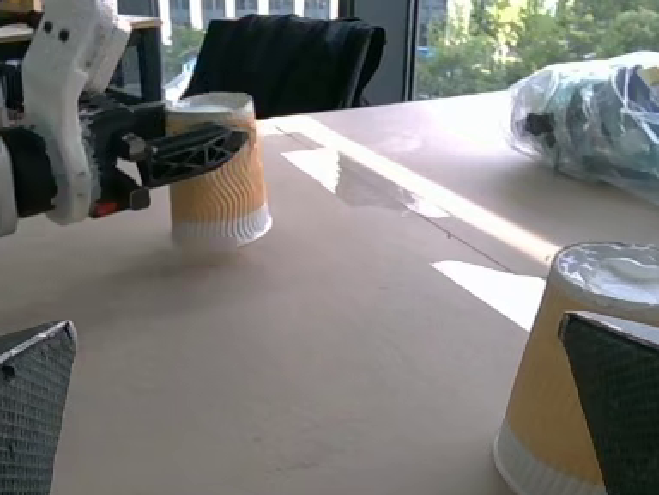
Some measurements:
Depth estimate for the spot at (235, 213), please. 43.1 centimetres.
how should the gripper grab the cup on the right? Close gently around its sides so the thin wall doesn't get crushed.
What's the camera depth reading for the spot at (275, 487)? 26.1 centimetres.
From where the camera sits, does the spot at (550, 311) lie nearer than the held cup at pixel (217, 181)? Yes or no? Yes.
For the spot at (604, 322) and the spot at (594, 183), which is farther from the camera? The spot at (594, 183).
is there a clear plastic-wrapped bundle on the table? yes, at the upper right
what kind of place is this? indoors, at a table by large windows
